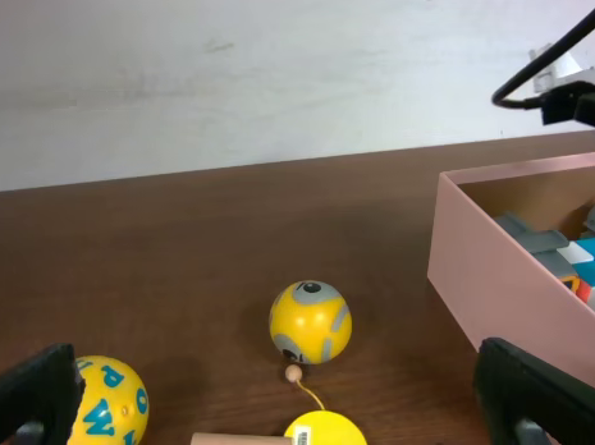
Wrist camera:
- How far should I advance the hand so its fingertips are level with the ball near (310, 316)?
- I'd say 14 cm.
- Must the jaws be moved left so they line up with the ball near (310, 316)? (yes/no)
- No.
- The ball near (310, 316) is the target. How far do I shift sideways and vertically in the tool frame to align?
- Go 2 cm right and 11 cm down.
